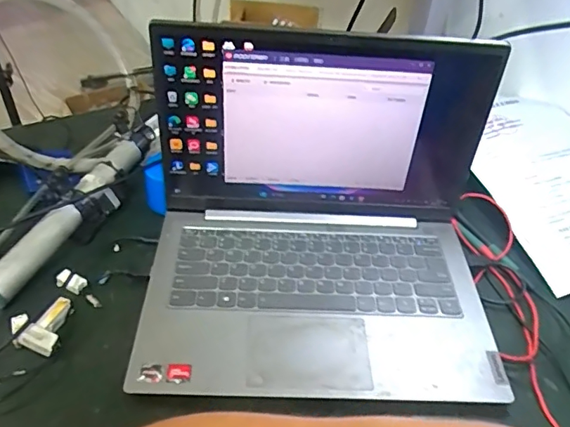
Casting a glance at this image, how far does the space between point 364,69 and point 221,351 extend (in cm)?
28.6

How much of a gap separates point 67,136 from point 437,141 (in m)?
0.529

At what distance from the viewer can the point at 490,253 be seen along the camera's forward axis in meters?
0.559

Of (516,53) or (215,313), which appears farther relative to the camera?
(516,53)

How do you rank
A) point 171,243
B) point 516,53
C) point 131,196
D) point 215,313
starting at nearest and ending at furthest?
point 215,313
point 171,243
point 131,196
point 516,53

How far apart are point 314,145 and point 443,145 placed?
0.133 metres

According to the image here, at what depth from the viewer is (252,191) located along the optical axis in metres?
0.556

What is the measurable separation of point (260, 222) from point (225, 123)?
0.123 m

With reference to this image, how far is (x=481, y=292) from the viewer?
0.514 metres

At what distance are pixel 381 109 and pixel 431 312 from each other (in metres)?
0.203

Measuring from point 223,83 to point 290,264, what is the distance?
0.192 metres

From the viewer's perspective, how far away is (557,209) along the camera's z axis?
60.4 cm

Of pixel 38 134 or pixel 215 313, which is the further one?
pixel 38 134

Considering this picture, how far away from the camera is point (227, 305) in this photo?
47.9 cm

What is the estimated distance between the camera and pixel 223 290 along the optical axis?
488mm

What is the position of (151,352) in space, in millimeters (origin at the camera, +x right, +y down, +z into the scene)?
(-115, 119, 433)

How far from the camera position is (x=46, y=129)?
74.2 cm

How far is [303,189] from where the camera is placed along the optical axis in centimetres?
55.9

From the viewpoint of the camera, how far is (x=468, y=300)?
496 millimetres

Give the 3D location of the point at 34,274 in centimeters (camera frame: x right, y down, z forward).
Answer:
(-24.3, 5.9, 49.1)

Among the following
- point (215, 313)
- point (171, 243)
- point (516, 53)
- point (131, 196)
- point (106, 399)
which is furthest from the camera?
point (516, 53)

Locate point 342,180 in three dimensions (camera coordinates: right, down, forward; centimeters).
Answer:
(6.3, -3.7, 55.3)
